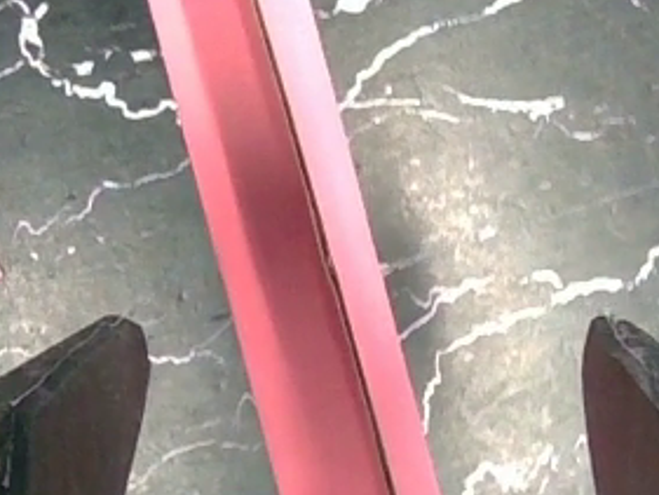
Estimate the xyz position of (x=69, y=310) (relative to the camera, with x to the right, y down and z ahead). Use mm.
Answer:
(-65, 16, 262)

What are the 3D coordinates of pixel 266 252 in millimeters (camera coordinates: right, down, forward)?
(-11, 1, 180)

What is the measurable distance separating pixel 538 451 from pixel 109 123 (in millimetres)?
139

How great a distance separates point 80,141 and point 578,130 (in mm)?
127

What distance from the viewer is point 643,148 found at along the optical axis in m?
0.262

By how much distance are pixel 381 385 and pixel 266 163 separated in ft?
0.142

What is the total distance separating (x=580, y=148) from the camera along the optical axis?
0.262 m

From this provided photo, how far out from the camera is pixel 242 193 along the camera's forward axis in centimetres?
18.0

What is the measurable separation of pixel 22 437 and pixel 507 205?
17.8 cm

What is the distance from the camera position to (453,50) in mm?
260

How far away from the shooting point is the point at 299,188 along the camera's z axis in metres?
0.177

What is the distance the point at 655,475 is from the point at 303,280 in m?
0.084

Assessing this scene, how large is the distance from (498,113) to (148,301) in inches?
3.99

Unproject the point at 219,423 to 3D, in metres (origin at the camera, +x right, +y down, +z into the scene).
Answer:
(-0.027, 0.045, 0.265)

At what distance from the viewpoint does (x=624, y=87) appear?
0.857 ft

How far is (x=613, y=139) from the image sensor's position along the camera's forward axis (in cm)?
26.2

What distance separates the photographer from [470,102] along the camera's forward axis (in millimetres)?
261

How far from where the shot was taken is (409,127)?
0.856 ft
